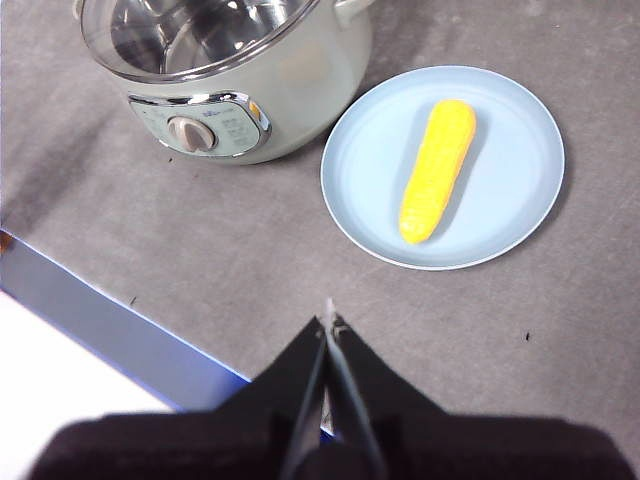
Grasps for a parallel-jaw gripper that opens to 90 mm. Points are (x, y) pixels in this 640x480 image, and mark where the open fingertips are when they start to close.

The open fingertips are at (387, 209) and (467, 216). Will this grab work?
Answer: Yes

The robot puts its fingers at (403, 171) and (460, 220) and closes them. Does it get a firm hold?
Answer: Yes

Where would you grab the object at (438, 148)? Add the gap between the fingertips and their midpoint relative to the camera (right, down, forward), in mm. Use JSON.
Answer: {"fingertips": [[405, 174], [469, 188]], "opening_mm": 56, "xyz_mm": [95, -50, 391]}

